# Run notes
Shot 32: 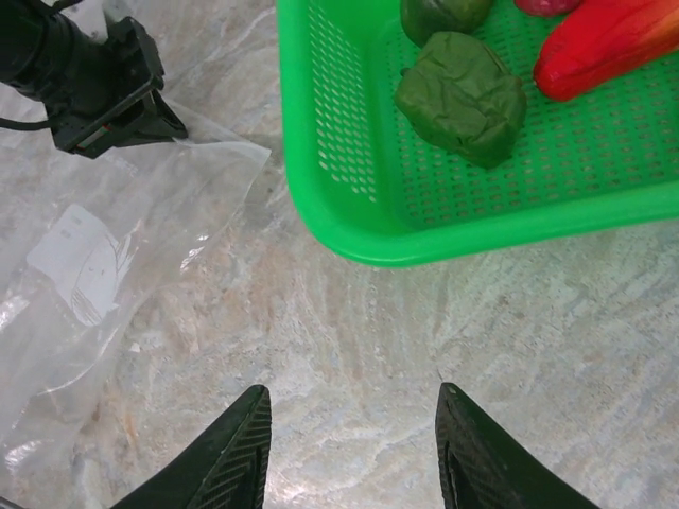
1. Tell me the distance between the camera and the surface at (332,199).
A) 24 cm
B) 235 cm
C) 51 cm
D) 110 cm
A
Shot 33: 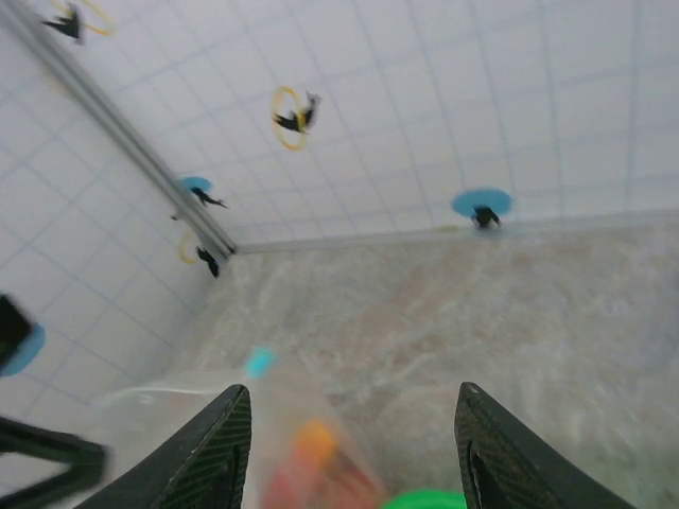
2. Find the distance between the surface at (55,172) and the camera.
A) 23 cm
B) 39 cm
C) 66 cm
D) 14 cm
C
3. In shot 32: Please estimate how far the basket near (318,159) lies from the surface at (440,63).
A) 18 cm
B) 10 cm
B
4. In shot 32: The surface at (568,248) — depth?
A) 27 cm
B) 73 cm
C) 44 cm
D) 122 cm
A
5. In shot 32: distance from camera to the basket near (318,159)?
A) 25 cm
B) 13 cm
A
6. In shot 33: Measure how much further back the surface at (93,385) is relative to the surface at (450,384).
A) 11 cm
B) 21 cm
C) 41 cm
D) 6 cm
B
